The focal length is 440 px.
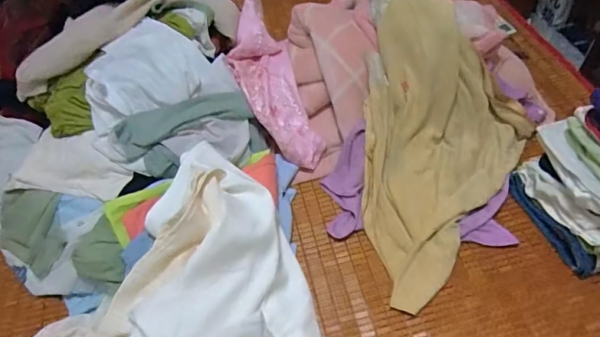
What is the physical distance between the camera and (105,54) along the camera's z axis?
1.070 metres

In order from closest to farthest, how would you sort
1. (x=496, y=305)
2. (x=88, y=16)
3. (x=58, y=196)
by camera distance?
(x=496, y=305)
(x=58, y=196)
(x=88, y=16)

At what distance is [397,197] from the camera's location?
3.321 ft

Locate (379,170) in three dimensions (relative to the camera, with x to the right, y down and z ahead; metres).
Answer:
(0.189, 0.005, 1.041)

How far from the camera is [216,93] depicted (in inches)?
41.81

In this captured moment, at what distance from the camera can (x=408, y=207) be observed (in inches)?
39.11

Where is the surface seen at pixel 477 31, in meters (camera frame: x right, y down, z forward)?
(0.433, -0.335, 1.076)

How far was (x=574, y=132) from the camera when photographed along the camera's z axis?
2.926 ft

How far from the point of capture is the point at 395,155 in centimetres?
104.5

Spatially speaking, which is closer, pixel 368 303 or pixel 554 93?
pixel 368 303

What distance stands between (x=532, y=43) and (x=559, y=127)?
609 millimetres

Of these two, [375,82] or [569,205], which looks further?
[375,82]

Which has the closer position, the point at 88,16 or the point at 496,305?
the point at 496,305

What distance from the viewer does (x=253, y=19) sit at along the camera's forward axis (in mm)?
1172

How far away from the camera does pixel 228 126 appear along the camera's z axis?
41.22 inches

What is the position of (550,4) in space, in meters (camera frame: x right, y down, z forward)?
(1.279, -0.835, 2.243)

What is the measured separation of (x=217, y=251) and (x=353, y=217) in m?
0.349

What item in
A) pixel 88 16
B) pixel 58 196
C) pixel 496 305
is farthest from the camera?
pixel 88 16

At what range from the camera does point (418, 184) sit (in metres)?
1.018

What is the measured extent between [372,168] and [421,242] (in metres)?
0.208

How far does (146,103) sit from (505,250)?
34.72 inches

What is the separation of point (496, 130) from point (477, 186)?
177mm

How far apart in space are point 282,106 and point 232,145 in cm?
16.8
